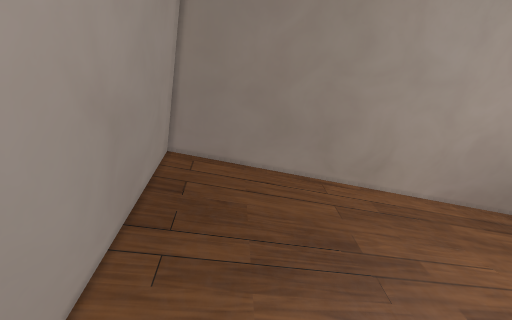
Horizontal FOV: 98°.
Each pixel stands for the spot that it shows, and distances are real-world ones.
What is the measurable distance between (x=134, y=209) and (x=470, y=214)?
269.4 cm

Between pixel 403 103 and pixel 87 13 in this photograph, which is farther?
pixel 403 103

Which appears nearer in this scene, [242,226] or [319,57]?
[242,226]

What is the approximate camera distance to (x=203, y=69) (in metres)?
1.353

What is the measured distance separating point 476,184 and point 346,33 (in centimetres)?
187.3

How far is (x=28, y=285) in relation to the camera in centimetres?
46.5

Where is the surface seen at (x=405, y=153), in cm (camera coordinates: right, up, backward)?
(119.7, 5.2, -177.2)

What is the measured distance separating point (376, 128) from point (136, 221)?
1653mm

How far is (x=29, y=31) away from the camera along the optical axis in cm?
35.7

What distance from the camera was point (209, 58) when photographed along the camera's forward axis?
132.7cm

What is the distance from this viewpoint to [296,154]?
1.696m

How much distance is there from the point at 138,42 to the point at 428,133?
197.7cm

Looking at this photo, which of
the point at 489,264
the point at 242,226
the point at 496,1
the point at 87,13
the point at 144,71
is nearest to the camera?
the point at 87,13

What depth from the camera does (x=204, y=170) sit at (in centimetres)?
150.0

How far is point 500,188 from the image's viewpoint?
2.046m

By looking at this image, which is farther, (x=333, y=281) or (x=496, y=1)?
(x=496, y=1)

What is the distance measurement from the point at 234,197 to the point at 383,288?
868mm

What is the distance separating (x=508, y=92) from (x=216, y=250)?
7.409 feet

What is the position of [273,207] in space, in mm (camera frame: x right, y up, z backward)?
(106, -289, -1345)

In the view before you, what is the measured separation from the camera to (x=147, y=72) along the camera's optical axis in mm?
912

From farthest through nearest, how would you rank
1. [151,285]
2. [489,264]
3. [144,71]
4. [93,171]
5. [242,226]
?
[489,264]
[242,226]
[144,71]
[151,285]
[93,171]

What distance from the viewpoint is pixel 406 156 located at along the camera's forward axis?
1.787 meters

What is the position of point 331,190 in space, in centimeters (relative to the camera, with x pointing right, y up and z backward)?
(58.5, -23.6, -171.5)
